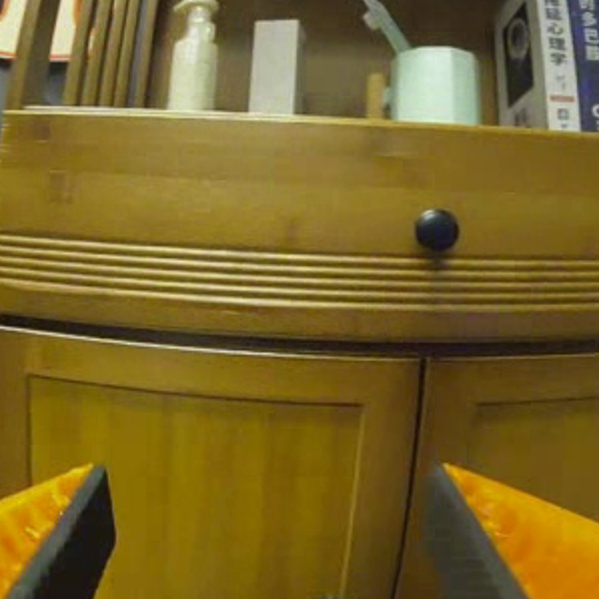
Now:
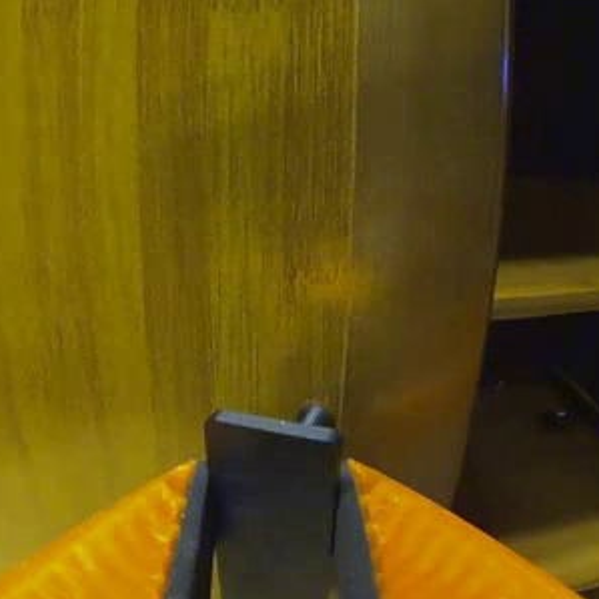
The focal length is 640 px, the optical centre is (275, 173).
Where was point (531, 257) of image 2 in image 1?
hidden
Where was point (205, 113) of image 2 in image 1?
[262, 551]
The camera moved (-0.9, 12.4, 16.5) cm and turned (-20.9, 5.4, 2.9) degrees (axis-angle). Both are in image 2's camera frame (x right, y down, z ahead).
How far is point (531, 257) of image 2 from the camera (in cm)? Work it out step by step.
In image 1: hidden, so can't triangulate
Estimated depth: about 30.4 cm
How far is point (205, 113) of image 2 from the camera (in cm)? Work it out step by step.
In image 1: (262, 551)
Lens distortion: too large to triangulate
Estimated depth: about 16.6 cm
